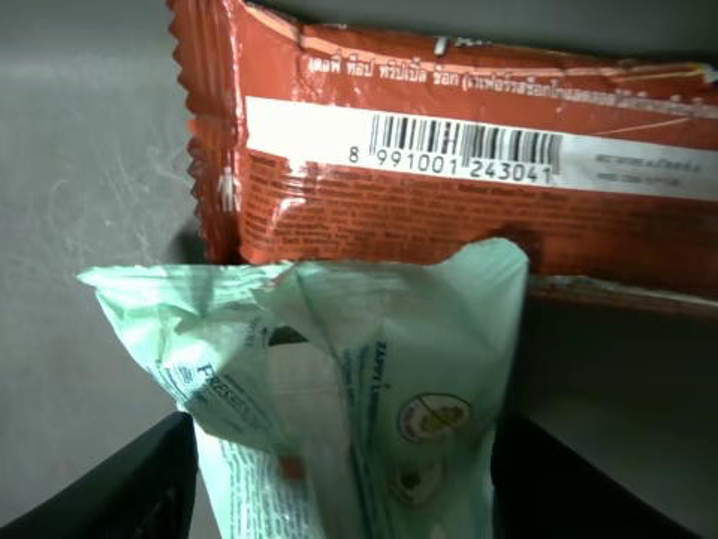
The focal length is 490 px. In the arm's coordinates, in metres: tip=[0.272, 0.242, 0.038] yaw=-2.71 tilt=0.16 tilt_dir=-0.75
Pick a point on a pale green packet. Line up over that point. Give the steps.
Pale green packet: pixel (373, 399)
Spot straight below the gripper: (337, 442)
Error right in the image ≈ 0.007 m
Error up in the image ≈ 0.019 m
Image right, in the arm's axes = (cos(yaw), sin(yaw)) = (cos(-2.71), sin(-2.71)) = (-0.908, -0.418)
Image up, in the arm's axes = (-sin(yaw), cos(yaw)) = (0.418, -0.908)
Move = error right * image right + error up * image up = 0.007 * (-0.908, -0.418) + 0.019 * (0.418, -0.908) = (0.002, -0.020) m
New position = tip + move = (0.272, 0.242) + (0.002, -0.020) = (0.274, 0.222) m
Length of the move = sqrt(0.002^2 + (-0.020)^2) = 0.02010 m
Already lined up (within 0.02 m)? 0.02010 >= 0.02, so no
